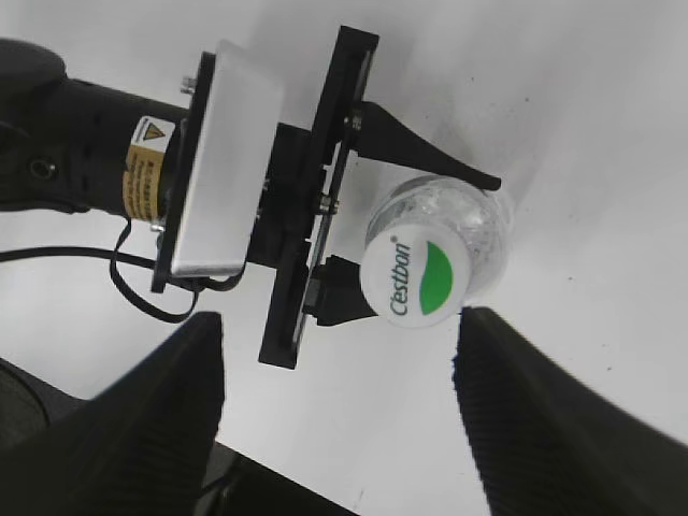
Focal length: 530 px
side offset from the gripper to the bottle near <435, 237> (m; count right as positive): 0.027
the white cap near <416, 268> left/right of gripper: right
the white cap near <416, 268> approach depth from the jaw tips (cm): 2.9
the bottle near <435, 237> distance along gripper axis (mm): 31
